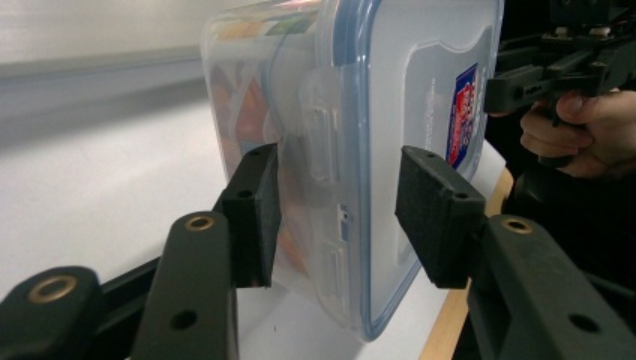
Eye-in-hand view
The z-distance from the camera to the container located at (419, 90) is 15.7 centimetres.
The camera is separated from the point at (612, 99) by 22.0 centimetres.
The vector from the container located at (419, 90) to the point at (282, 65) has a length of 7.7 centimetres.
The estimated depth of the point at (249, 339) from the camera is 15.9 centimetres.
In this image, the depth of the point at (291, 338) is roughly 17.0 centimetres.
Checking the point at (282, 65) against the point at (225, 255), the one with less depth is the point at (225, 255).
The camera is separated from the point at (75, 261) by 14.2 centimetres.
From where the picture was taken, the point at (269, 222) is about 9.3 centimetres away.
